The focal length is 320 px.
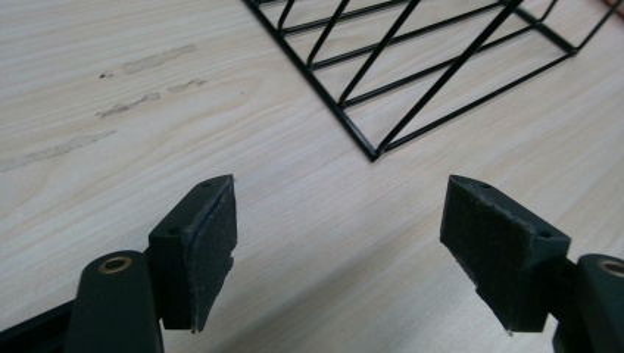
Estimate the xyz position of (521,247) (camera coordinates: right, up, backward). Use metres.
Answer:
(0.046, -0.015, -0.069)

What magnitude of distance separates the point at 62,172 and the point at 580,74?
0.31 meters

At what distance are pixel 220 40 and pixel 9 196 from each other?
125mm

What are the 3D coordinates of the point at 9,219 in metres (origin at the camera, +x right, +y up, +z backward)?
(-0.118, -0.017, -0.124)

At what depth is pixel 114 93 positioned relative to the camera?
0.16 meters

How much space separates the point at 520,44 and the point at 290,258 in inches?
8.87

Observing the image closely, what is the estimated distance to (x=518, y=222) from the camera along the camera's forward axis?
0.07m

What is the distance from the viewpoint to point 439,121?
17.9 cm

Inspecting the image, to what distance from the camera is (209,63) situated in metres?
0.18

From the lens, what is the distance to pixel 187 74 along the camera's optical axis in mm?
170

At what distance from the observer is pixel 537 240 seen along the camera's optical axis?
0.07m

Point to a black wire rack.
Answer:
[412,66]

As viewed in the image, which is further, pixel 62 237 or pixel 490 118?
pixel 490 118

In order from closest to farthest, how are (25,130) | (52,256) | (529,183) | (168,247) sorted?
(168,247) < (52,256) < (25,130) < (529,183)

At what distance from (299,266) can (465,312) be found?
0.234 feet

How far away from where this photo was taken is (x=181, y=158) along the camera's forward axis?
14.6 centimetres

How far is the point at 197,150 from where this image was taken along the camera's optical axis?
0.490ft

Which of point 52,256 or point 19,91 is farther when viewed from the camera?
point 19,91
